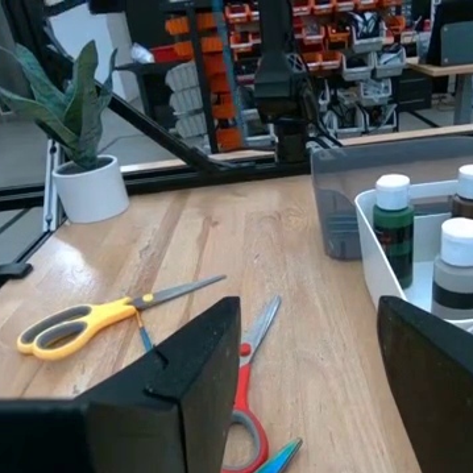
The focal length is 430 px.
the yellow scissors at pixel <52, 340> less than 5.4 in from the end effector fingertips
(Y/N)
N
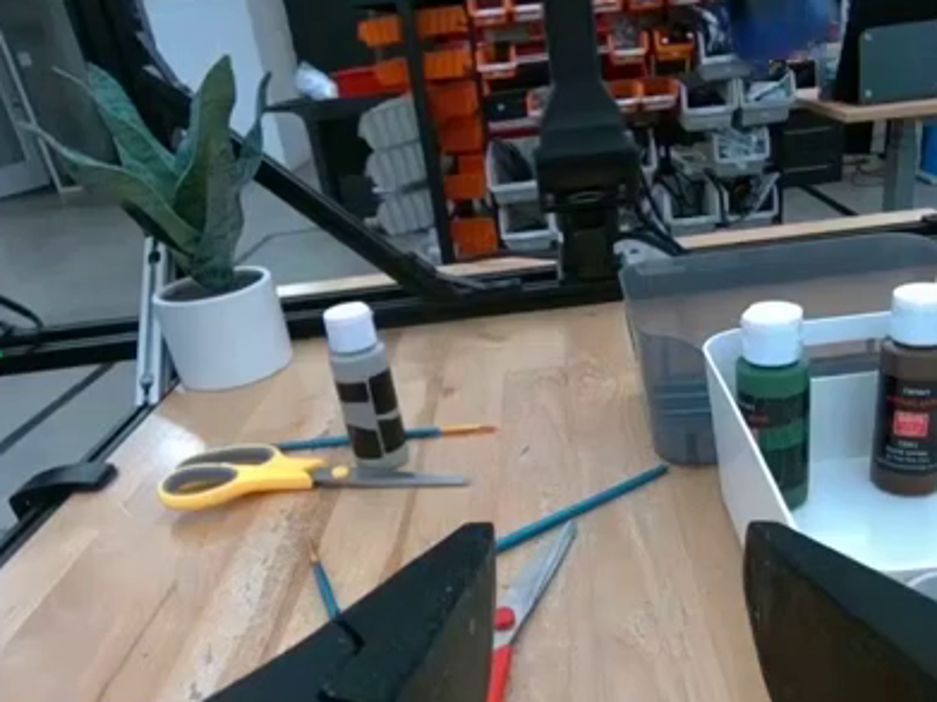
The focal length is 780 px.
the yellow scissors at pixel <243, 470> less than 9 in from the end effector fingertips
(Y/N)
N
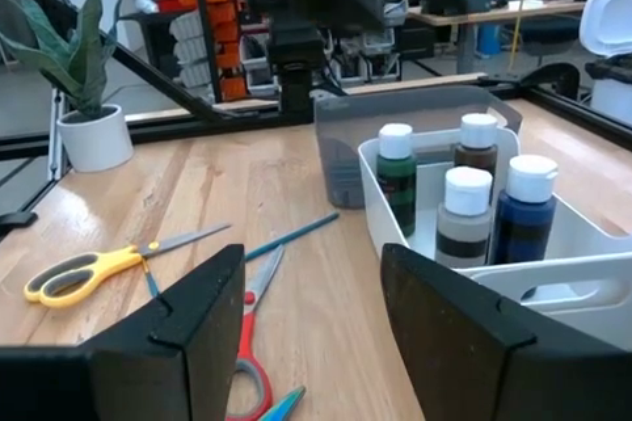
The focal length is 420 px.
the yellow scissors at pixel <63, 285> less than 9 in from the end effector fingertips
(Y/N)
N
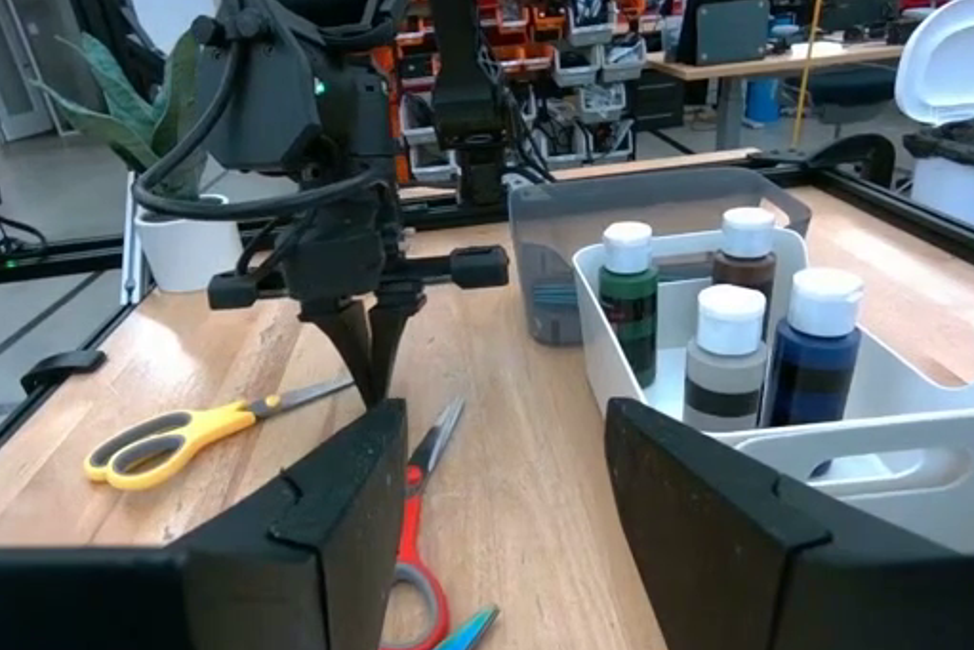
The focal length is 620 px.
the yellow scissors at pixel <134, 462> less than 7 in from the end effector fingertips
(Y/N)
N
